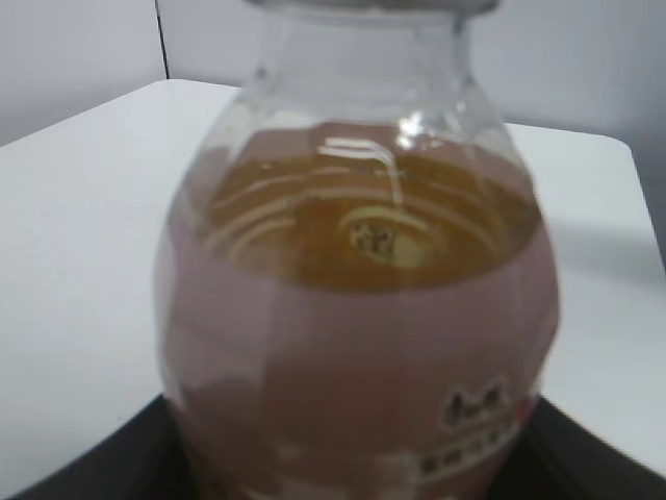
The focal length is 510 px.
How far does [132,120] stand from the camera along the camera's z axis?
0.466m

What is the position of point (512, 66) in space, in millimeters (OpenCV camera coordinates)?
(159, -153, 465)

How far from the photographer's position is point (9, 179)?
36.8cm

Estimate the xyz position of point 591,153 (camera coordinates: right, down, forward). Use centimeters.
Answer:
(21.5, -6.9, 43.5)

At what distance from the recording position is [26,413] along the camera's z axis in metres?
0.212

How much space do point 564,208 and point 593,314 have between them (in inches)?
4.28

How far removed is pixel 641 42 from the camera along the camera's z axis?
415mm

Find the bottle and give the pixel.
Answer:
(359, 314)

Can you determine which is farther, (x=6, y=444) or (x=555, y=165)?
(x=555, y=165)

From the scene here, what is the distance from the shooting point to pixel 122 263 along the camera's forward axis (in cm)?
29.6

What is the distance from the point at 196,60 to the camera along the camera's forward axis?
1.874 feet

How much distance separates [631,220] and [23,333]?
1.205ft

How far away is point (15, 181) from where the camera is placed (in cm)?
36.7

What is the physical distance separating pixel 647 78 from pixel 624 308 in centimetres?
25.2

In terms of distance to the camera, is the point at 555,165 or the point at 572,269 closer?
the point at 572,269

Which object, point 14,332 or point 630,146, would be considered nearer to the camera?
point 14,332

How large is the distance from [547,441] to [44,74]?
534 mm

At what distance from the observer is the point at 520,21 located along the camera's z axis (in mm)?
444
